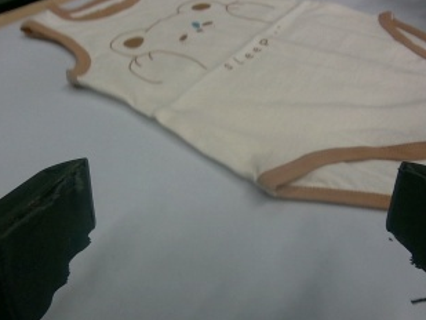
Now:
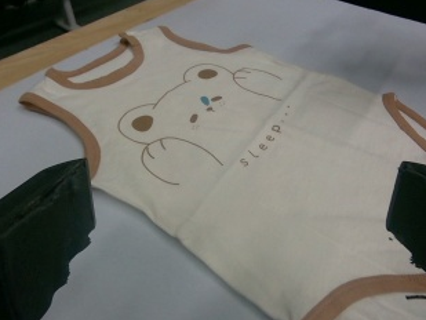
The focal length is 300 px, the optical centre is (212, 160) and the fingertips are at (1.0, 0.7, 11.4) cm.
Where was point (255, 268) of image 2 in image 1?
[229, 139]
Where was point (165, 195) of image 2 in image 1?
[147, 90]
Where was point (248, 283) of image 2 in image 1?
[220, 149]
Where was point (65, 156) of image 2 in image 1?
[58, 66]
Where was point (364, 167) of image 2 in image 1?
[352, 68]
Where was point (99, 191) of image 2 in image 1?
[86, 88]
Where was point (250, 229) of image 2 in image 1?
[227, 112]
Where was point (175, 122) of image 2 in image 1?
[165, 40]
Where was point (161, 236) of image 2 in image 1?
[140, 117]
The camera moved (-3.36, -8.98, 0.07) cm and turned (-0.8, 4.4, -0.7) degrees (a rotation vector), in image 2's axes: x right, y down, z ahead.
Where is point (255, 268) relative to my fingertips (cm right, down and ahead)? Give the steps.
Same point in image 1: (229, 139)
Lens distortion: small
With the camera's turn undone = (229, 139) rotated by (0.8, -4.4, 0.7) degrees = (206, 135)
Shift in y = 135 − 268 = -133 px
Pixels from centre = 135 − 160 = -25 px
Depth = (focal length × move down − pixels from centre × move ahead) / shift = (300 × (-8.98) − (-25) × 0.07) / (-133) = (-2694 − (-1.75)) / (-133) = -2692.25 / (-133) = 20.2 cm
Right of the camera = (x − centre x) × depth / focal length = (255 − 212) × 20.2 / 300 = 2.9 cm
Down from the camera = (y − centre y) × depth / focal length = (268 − 160) × 20.2 / 300 = 7.3 cm
Offset = (right, down, depth) − fingertips = (2.9, 7.3, 20.2) − (1.0, 0.7, 11.4) = (1.9, 6.6, 8.8) cm
Would the fingertips close on that exact spot? no
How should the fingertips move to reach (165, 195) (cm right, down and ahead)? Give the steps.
Same point in image 1: (147, 90)
Lens distortion: small
With the camera's turn undone = (147, 90) rotated by (0.8, -4.4, 0.7) degrees = (123, 83)
Shift in y = 83 − 195 = -112 px
Pixels from centre = 83 − 160 = -77 px
Depth = (focal length × move down − pixels from centre × move ahead) / shift = (300 × (-8.98) − (-77) × 0.07) / (-112) = (-2694 − (-5.39)) / (-112) = -2688.61 / (-112) = 24.0 cm
Right of the camera = (x − centre x) × depth / focal length = (165 − 212) × 24.0 / 300 = -3.8 cm
Down from the camera = (y − centre y) × depth / focal length = (195 − 160) × 24.0 / 300 = 2.8 cm
Offset = (right, down, depth) − fingertips = (-3.8, 2.8, 24.0) − (1.0, 0.7, 11.4) = (-4.8, 2.1, 12.6) cm
Would the fingertips close on that exact spot? no
